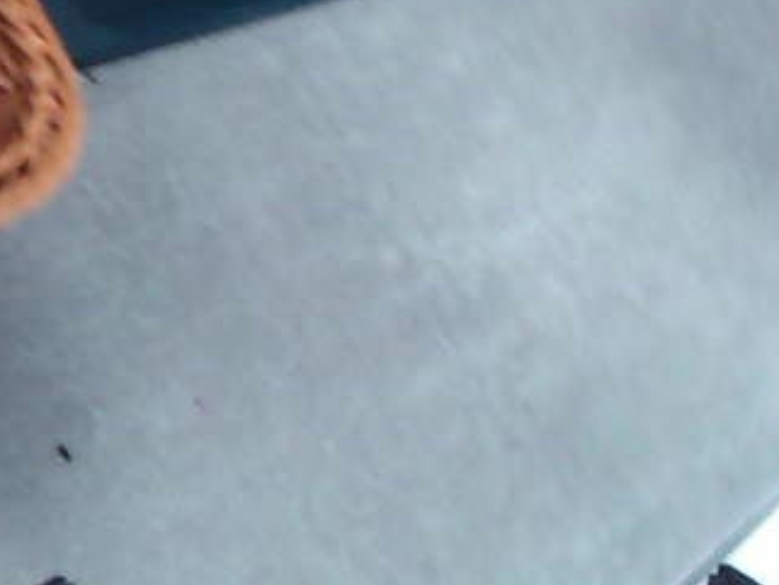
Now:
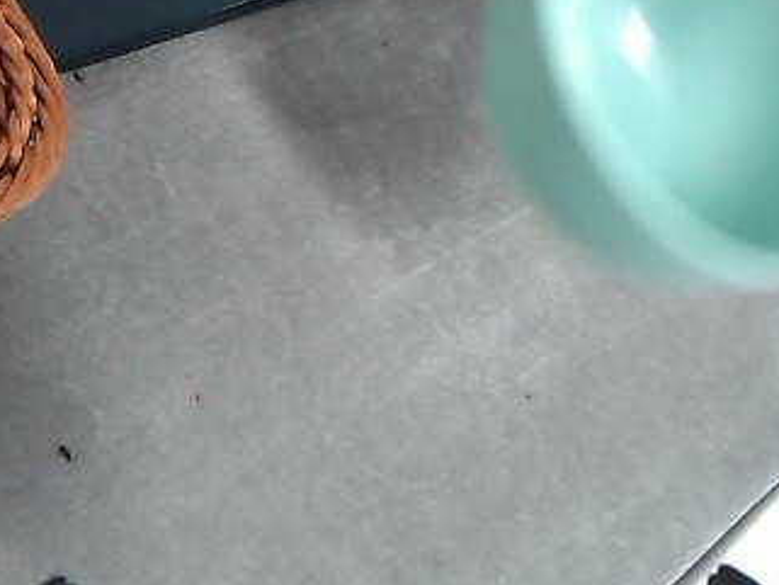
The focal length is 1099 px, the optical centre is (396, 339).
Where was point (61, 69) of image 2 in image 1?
[78, 70]
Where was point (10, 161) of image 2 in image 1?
[22, 159]
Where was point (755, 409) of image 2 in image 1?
[752, 429]
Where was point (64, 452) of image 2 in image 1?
[63, 452]
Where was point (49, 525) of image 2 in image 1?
[47, 525]
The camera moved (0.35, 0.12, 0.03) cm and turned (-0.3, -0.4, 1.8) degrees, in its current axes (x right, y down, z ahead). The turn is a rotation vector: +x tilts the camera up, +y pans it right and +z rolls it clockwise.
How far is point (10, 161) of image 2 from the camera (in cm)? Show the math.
Match in image 1: (22, 159)
Lens distortion: small
Without the rotation = (22, 159) rotated by (0.3, 0.4, -1.8) degrees = (25, 165)
Parallax in x = 25 - 10 = 15 px
Pixels from centre = 25 - 396 = -371 px
Depth = (focal length × move right - pixels from centre × move ahead) / parallax = (1099 × 0.35 - (-371) × 0.03) / 15 = (384.65 - (-11.13)) / 15 = 395.78 / 15 = 26.4 cm
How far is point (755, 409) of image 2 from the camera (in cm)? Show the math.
Match in image 1: (752, 429)
Lens distortion: small
Without the rotation = (752, 429) rotated by (0.3, 0.4, -1.8) degrees = (763, 412)
Parallax in x = 763 - 755 = 8 px, too small to triangulate
Depth ≈ 44.9 cm
